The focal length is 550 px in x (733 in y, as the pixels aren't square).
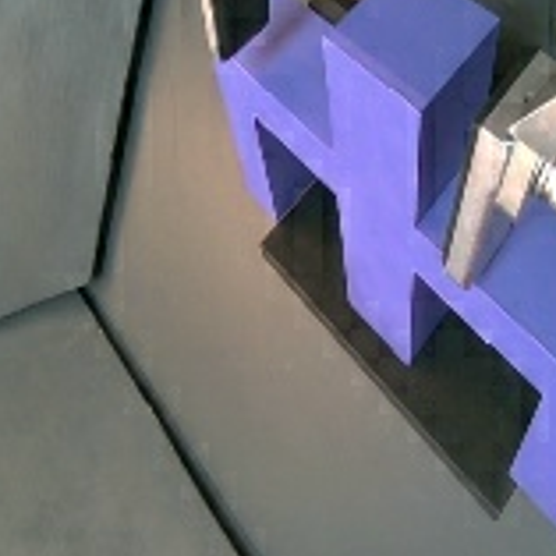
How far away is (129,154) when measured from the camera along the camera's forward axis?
1.170 feet

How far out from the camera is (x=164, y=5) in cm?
31.5

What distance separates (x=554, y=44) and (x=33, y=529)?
344mm

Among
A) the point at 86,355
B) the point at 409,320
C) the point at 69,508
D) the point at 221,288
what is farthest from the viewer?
the point at 86,355

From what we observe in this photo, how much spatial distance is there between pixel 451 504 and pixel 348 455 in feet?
0.173

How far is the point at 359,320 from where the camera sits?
213 mm

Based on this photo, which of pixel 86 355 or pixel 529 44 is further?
pixel 86 355

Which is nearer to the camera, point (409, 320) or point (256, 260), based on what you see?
point (409, 320)

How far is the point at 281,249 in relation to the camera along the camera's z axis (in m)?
0.231

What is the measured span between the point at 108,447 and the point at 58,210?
120mm

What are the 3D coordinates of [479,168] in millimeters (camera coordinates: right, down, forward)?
(41, -17, 109)

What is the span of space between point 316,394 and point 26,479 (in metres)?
0.206

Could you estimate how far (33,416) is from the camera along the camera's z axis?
1.244 feet

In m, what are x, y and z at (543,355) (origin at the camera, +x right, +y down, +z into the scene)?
(0.063, 0.014, 0.128)

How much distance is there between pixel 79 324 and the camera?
15.75 inches

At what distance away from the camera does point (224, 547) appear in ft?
1.067

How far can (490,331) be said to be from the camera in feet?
0.463

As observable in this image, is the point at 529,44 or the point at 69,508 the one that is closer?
the point at 529,44

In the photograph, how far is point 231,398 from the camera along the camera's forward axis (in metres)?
0.319

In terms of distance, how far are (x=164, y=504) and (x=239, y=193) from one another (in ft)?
0.496

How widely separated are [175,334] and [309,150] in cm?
19.8

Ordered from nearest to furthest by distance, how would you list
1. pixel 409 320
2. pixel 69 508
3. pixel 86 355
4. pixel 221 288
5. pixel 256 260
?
pixel 409 320
pixel 256 260
pixel 221 288
pixel 69 508
pixel 86 355

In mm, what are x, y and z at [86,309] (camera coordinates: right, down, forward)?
(-136, 17, 404)
